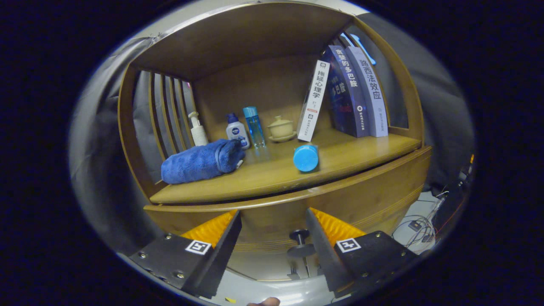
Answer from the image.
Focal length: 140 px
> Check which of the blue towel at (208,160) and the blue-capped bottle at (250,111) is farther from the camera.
blue-capped bottle
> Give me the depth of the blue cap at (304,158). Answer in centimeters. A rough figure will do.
17
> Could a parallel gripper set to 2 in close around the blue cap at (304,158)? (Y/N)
Y
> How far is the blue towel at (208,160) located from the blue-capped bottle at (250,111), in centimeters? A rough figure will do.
23
